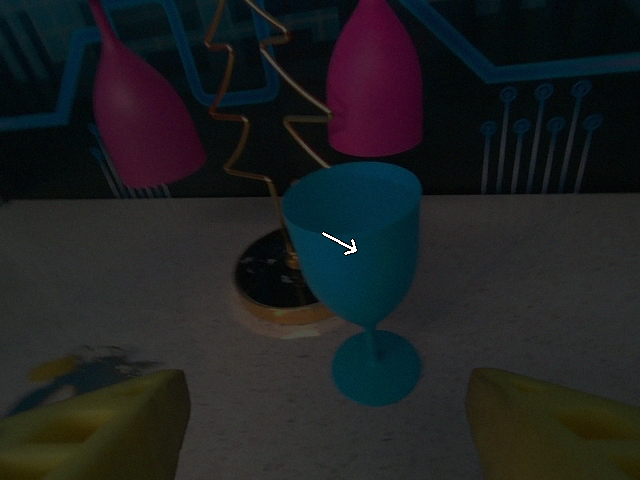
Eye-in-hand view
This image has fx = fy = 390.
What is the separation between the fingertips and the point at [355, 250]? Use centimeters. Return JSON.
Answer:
{"value_cm": 11.7}
